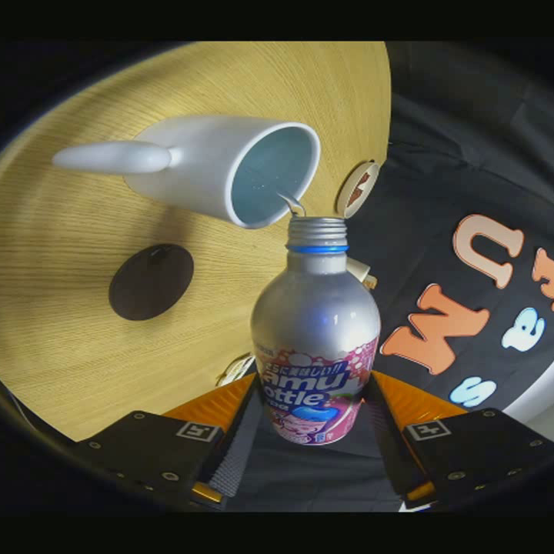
**Give a pixel on a white cup, and its distance along the optical axis in cm.**
column 224, row 165, 8.3 cm

**Give a pixel on a silver bottle, and its distance along the optical axis in cm.**
column 316, row 338, 9.9 cm

